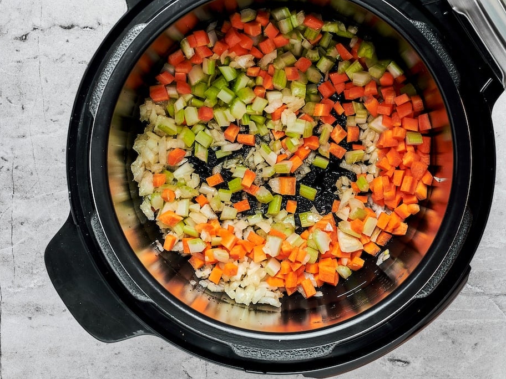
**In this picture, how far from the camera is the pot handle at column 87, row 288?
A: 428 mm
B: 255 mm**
A

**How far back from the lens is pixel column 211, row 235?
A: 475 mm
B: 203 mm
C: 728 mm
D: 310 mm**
A

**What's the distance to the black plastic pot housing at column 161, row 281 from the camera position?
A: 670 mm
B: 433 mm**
B

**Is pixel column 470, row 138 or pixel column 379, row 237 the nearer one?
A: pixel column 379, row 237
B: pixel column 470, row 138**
B

